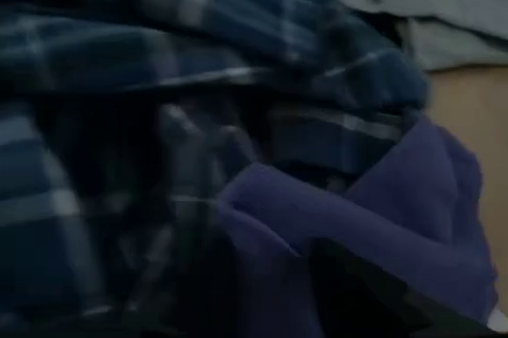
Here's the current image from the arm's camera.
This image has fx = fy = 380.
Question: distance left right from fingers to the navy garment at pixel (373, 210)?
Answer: right by 3.0 cm

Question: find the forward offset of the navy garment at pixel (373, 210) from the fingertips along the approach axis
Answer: 0.5 cm

